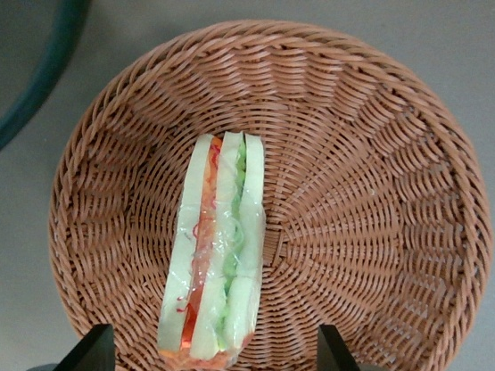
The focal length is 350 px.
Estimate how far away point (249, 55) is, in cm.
21.7
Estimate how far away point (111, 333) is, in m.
0.145
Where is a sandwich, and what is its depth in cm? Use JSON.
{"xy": [215, 255], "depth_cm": 18.8}
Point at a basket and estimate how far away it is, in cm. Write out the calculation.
Location: (385, 134)
Endpoints: (55, 279), (478, 166)
Size in pixels = √((478 - 55)² + (279 - 166)²) = 438 px
Actual size ≈ 28.8 cm
Depth = focal length × actual size / size in pixels = 350 × 28.8 / 438 = 23.0 cm
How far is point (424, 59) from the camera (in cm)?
24.8
